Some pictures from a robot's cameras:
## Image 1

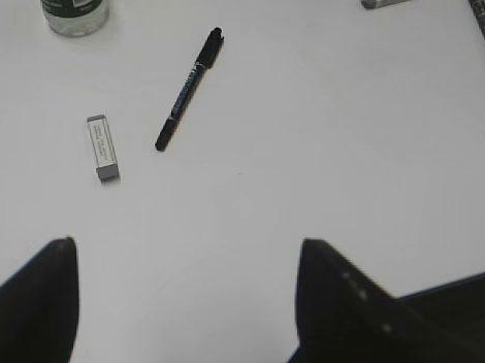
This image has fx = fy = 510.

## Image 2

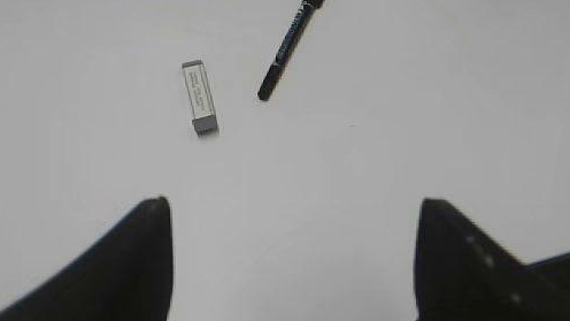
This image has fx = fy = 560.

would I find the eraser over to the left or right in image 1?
Left
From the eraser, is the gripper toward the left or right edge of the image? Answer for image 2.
Right
